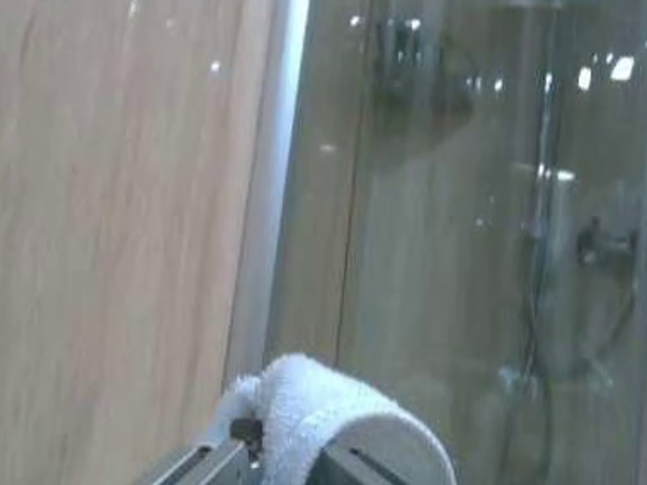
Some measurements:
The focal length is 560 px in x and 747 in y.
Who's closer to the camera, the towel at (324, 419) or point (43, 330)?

The towel at (324, 419).

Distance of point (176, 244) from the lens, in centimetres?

47.6cm.

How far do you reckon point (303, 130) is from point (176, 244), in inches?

9.4in.

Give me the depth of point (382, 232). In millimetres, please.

636mm.

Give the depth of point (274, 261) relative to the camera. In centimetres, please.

63.4cm.

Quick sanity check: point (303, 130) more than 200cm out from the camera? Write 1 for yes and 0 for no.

0

